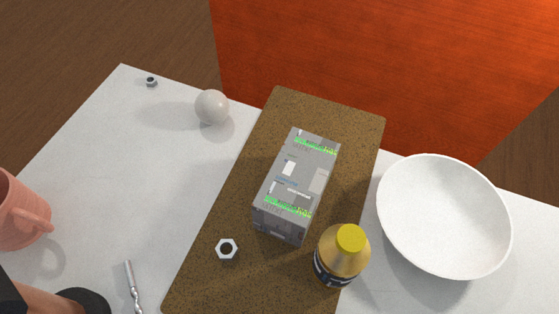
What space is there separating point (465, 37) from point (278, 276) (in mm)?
619

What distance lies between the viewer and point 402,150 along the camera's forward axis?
42.16 inches

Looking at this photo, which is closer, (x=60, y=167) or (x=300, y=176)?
(x=300, y=176)

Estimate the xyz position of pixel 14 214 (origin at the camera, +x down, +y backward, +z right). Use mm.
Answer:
(67, -401, -310)

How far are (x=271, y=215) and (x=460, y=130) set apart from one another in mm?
722

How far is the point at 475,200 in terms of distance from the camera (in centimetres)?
48.9

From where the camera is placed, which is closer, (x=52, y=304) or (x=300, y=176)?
(x=52, y=304)

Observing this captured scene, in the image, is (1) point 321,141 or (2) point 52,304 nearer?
(2) point 52,304

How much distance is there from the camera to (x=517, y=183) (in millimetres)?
1418

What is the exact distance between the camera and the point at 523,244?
47.9 cm

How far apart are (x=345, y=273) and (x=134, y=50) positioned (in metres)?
1.747

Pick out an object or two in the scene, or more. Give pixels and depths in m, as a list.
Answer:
- box [294, 186]: 0.426 m
- mug [14, 208]: 0.404 m
- nut [222, 245]: 0.454 m
- ball [211, 106]: 0.526 m

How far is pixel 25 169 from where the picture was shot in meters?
0.516

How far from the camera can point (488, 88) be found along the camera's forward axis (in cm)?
78.6

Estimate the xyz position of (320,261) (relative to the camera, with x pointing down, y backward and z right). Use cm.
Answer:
(11.7, -38.2, 4.6)

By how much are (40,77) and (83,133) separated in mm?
1409

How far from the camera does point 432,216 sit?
19.38 inches

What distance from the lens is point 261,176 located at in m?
0.520
